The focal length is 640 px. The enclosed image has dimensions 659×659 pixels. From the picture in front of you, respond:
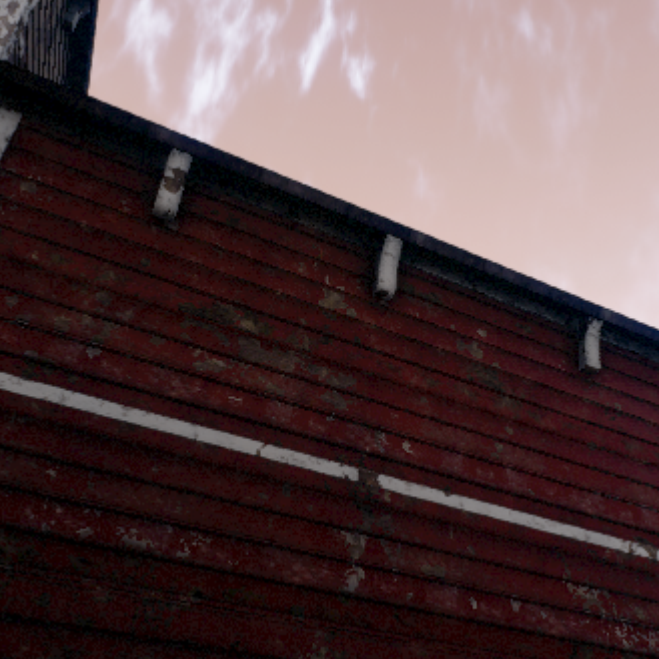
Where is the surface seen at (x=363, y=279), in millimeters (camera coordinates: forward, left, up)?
(5275, -273, 379)

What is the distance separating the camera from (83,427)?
12.4 feet

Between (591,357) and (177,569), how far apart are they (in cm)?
410

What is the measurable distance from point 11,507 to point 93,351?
3.52ft

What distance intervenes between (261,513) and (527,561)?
208 cm

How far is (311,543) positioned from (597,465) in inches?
108

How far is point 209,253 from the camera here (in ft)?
15.7

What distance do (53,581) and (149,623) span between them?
0.56 metres

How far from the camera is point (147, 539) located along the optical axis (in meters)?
3.61

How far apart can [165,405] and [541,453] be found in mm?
3047

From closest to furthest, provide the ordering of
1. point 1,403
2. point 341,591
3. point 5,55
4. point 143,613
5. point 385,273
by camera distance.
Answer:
point 143,613 → point 1,403 → point 341,591 → point 385,273 → point 5,55

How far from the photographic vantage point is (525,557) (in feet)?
15.1

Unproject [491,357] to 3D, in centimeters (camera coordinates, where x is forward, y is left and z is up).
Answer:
(544, -137, -26)

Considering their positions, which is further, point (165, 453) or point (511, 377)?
point (511, 377)

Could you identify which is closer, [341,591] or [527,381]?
[341,591]

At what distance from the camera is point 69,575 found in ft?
11.1

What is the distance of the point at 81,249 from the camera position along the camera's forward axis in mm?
4350

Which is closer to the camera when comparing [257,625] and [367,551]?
[257,625]

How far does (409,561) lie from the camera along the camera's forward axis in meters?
4.22

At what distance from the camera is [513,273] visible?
223 inches

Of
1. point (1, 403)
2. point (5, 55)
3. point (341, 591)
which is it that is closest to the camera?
point (1, 403)

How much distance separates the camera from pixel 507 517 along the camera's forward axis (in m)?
4.71

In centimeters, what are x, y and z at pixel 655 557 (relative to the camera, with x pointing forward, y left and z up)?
(512, -269, -190)
